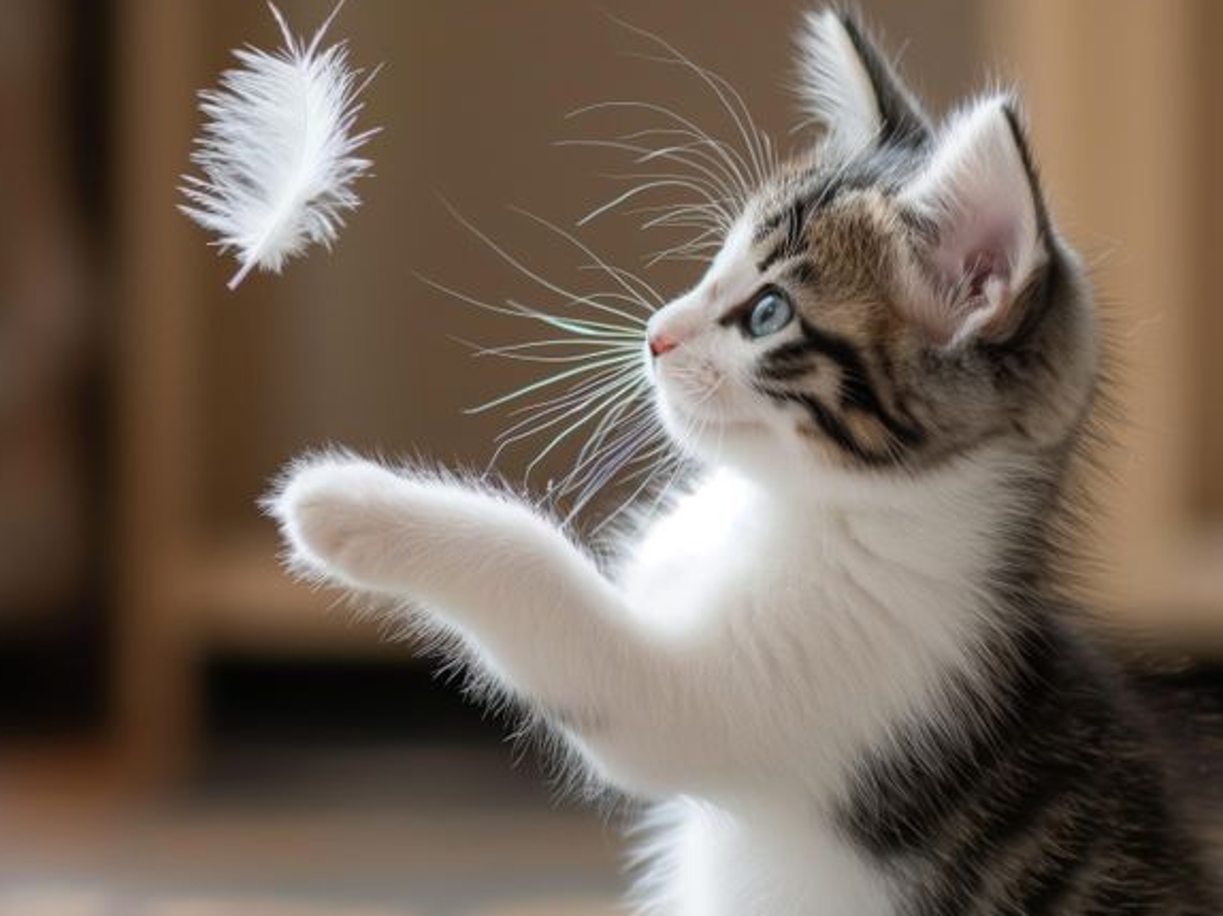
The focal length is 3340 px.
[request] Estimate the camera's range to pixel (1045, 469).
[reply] ~584 millimetres
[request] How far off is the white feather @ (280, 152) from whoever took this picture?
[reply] ~552 millimetres
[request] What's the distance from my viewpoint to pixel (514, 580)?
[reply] ~545 millimetres
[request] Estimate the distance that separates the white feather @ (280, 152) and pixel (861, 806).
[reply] ~146 millimetres
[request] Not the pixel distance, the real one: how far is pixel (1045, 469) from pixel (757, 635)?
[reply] ~65 millimetres
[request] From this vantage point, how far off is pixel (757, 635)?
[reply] ~558 millimetres
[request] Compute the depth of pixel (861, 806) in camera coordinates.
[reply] ~559 millimetres
